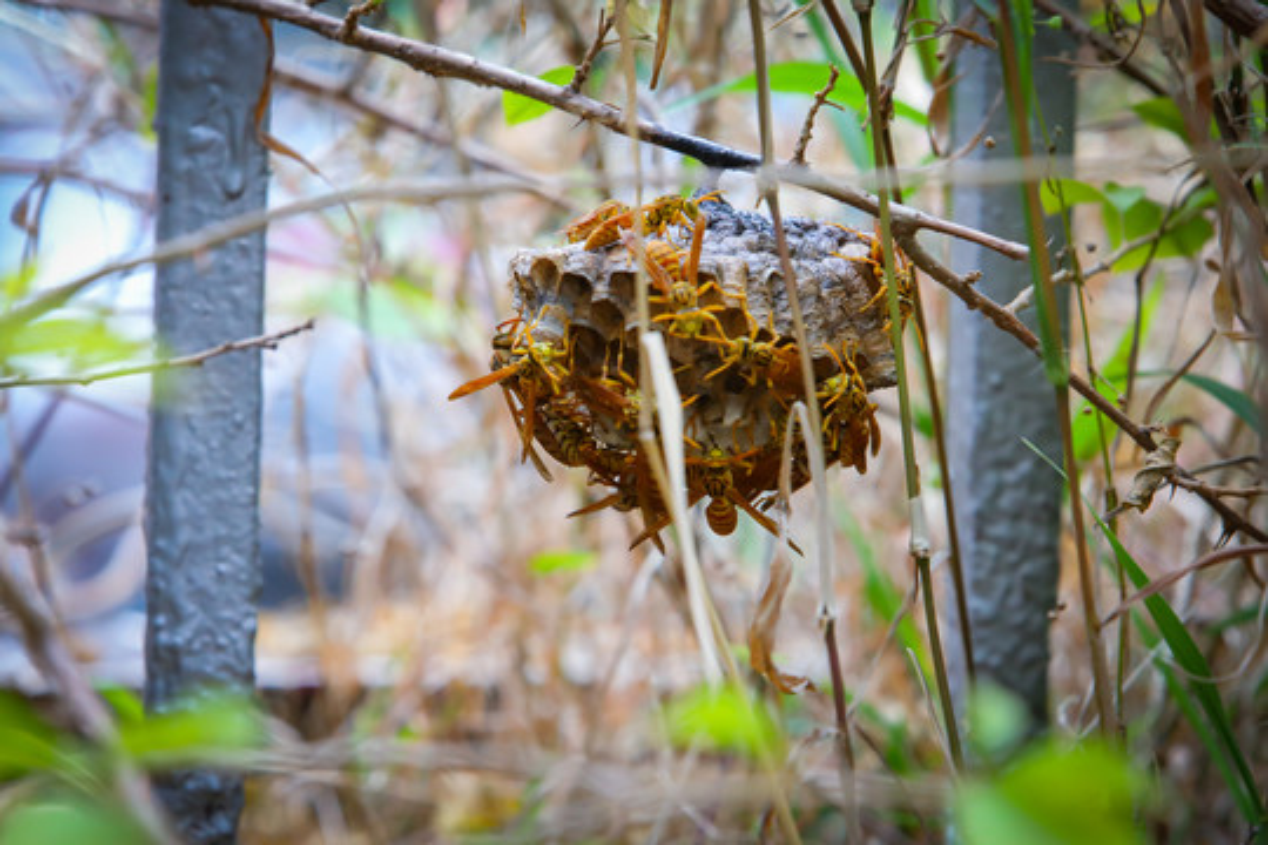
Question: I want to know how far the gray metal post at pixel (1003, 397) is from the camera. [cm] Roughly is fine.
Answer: 27 centimetres

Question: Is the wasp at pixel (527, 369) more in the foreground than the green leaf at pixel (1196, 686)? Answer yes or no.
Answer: yes

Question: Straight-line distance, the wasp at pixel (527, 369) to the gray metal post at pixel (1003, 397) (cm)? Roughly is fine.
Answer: 14 centimetres

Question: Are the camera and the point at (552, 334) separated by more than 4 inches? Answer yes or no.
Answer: yes

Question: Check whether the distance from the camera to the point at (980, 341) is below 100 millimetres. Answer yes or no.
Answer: no

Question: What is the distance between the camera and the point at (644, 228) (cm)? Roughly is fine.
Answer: 18 centimetres

